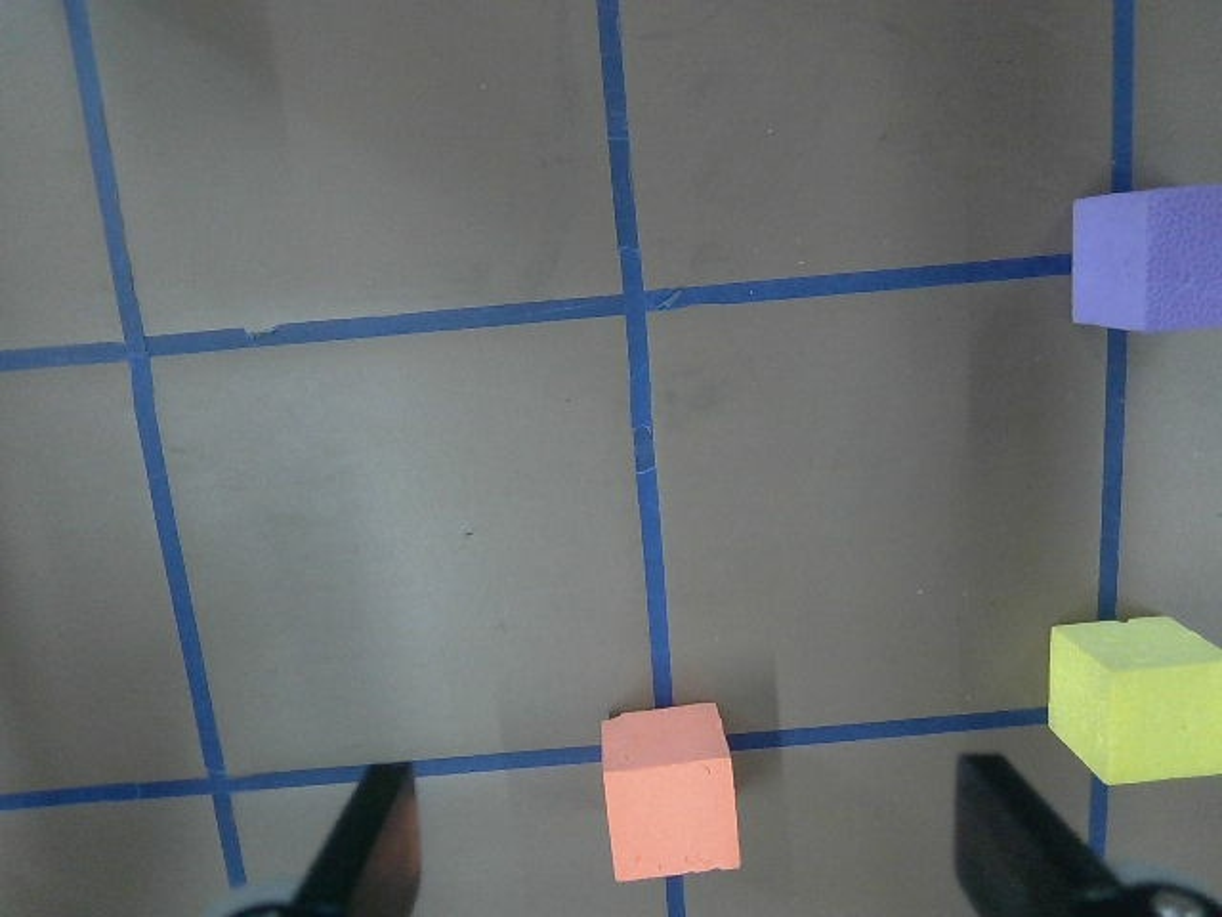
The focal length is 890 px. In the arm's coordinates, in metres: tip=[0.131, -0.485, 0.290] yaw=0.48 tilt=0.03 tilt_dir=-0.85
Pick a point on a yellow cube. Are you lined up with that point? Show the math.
Yellow cube: at (1135, 688)
Spot straight below the gripper: (635, 490)
Gap right in the picture ≈ 0.230 m
Gap up in the picture ≈ -0.091 m
Picture right, in the arm's axes = (cos(yaw), sin(yaw)) = (cos(0.48), sin(0.48)) = (0.887, 0.462)
Picture up, in the arm's axes = (-sin(yaw), cos(yaw)) = (-0.462, 0.887)
Move = gap right × picture right + gap up × picture up = 0.230 × (0.887, 0.462) + (-0.091) × (-0.462, 0.887) = (0.246, 0.026) m
New position = tip + move = (0.131, -0.485) + (0.246, 0.026) = (0.377, -0.459) m
Length of the move = √(0.246² + 0.026²) = 0.247 m
Lined up (within 0.02 m)? 0.247 ≥ 0.02, so no
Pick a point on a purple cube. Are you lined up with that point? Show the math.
Purple cube: at (1148, 247)
Spot straight below the gripper: (635, 490)
Gap right in the picture ≈ 0.215 m
Gap up in the picture ≈ 0.110 m
Picture right, in the arm's axes = (cos(yaw), sin(yaw)) = (cos(0.48), sin(0.48)) = (0.887, 0.462)
Picture up, in the arm's axes = (-sin(yaw), cos(yaw)) = (-0.462, 0.887)
Move = gap right × picture right + gap up × picture up = 0.215 × (0.887, 0.462) + 0.110 × (-0.462, 0.887) = (0.140, 0.197) m
New position = tip + move = (0.131, -0.485) + (0.140, 0.197) = (0.271, -0.288) m
Length of the move = √(0.140² + 0.197²) = 0.242 m
Lined up (within 0.02 m)? 0.242 ≥ 0.02, so no
